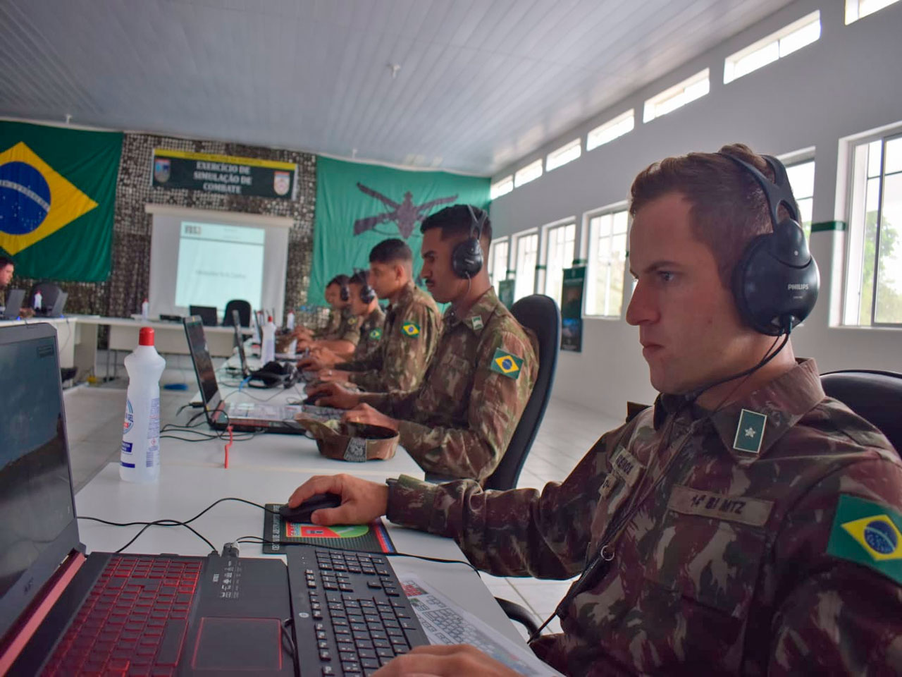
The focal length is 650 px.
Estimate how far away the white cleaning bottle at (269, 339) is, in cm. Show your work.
Endpoints: (266, 313), (264, 364)
Actual size ≈ 28.4 cm
Size in pixels = √((266 − 264)² + (364 − 313)²) = 51 px
Depth = focal length × actual size ÷ size in pixels = 650 × 28.4 ÷ 51 = 362.0 cm
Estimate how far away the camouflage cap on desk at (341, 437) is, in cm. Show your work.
Endpoints: (297, 421), (398, 439)
Actual size ≈ 24.2 cm
Size in pixels = √((398 − 297)² + (439 − 421)²) = 103 px
Depth = focal length × actual size ÷ size in pixels = 650 × 24.2 ÷ 103 = 152.7 cm
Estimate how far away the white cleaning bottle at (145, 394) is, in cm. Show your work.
Endpoints: (146, 326), (138, 483)
Actual size ≈ 29.1 cm
Size in pixels = √((146 − 138)² + (483 − 326)²) = 157 px
Depth = focal length × actual size ÷ size in pixels = 650 × 29.1 ÷ 157 = 120.5 cm
